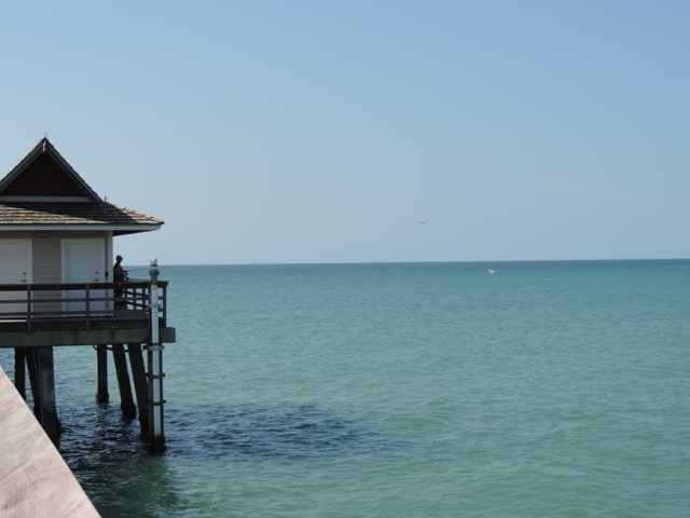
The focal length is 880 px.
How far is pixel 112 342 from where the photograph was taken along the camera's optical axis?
17.3m

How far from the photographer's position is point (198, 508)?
15.0 m

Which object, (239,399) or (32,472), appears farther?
(239,399)

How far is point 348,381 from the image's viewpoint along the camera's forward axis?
30125mm

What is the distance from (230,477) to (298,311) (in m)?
54.8

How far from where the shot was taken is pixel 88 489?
1622cm

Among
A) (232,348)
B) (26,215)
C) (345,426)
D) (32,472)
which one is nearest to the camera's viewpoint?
(32,472)

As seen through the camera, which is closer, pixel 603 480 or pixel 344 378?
pixel 603 480

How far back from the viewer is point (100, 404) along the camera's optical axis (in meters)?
25.6

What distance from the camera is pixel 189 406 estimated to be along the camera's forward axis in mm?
24984

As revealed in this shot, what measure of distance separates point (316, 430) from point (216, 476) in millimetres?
4765

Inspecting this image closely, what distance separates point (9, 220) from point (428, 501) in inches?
396

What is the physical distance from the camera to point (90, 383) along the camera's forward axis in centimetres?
3008

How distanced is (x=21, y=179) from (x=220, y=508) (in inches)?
351

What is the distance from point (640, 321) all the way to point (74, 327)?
46.0 metres

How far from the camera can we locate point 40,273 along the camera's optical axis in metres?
19.0

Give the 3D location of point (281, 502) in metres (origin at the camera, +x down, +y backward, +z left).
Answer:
(4.19, -15.20, 1.09)

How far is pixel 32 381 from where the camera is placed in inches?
850

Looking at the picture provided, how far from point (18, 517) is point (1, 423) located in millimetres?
1088

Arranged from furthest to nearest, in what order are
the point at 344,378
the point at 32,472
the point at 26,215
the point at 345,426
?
the point at 344,378 > the point at 345,426 > the point at 26,215 > the point at 32,472

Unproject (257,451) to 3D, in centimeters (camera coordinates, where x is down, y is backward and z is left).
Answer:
(411, -1883, 188)

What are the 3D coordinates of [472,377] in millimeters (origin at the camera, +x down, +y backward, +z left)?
(4100, -30609, -4437)

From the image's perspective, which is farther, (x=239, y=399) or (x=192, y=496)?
(x=239, y=399)
